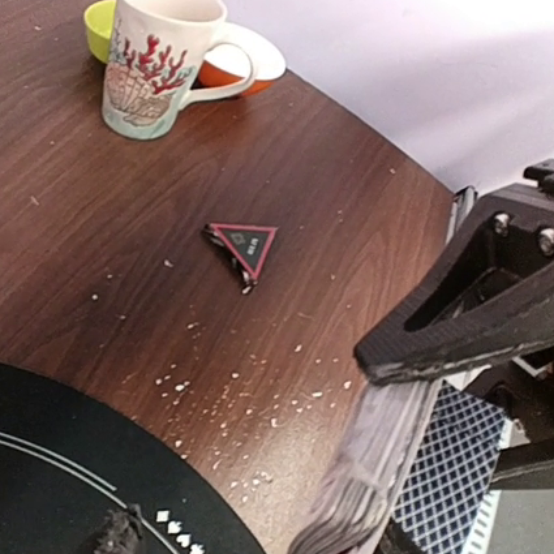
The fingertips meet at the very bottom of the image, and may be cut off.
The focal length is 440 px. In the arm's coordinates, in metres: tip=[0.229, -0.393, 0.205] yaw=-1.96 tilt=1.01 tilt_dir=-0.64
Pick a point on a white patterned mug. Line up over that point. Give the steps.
White patterned mug: pixel (170, 22)
Where the gripper would land: (248, 530)
Offset right in the picture ≈ -0.046 m
Offset up in the picture ≈ 0.320 m
Picture right, in the arm's axes = (cos(yaw), sin(yaw)) = (cos(-1.96), sin(-1.96)) = (-0.379, -0.925)
Picture up, in the arm's axes = (-sin(yaw), cos(yaw)) = (0.925, -0.379)
Move = offset right · picture right + offset up · picture up = -0.046 · (-0.379, -0.925) + 0.320 · (0.925, -0.379) = (0.313, -0.079) m
New position = tip + move = (0.229, -0.393) + (0.313, -0.079) = (0.542, -0.472) m
Distance to move = √(0.313² + (-0.079)²) = 0.323 m
Lined up already (within 0.02 m)? 0.323 ≥ 0.02, so no
